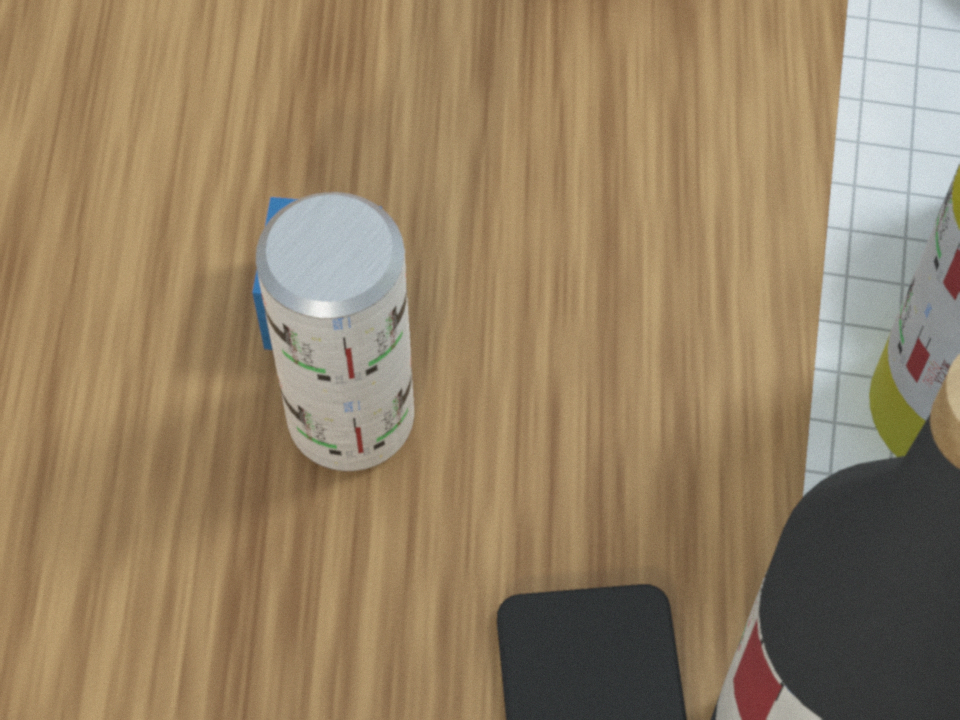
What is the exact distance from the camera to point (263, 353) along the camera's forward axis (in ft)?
2.534

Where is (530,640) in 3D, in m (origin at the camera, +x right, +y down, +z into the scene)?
(0.020, 0.109, 0.702)

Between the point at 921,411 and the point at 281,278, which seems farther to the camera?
the point at 921,411

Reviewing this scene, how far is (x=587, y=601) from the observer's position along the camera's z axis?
2.329 ft

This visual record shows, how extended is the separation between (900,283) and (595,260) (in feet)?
0.440

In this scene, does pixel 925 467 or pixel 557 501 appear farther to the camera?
pixel 557 501

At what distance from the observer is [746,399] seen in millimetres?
763

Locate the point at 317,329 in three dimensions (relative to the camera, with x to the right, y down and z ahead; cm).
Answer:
(-5.8, -1.1, 63.9)

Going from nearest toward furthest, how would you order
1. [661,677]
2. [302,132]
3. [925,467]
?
[925,467] < [661,677] < [302,132]

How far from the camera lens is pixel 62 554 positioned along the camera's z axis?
2.386ft

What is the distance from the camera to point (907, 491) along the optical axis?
1.518 ft

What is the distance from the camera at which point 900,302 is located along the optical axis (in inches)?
30.93

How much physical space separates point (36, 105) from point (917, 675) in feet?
1.680

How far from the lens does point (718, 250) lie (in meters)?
0.799

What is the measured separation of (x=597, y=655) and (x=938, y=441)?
0.288 metres

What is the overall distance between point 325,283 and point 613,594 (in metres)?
0.179

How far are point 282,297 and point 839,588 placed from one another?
23.2 centimetres

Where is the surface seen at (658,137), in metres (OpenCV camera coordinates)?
(0.082, -0.102, 0.828)

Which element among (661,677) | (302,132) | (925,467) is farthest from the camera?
(302,132)

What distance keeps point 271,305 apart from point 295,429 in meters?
0.099

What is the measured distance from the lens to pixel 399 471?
746 millimetres

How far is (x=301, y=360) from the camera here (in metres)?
0.664
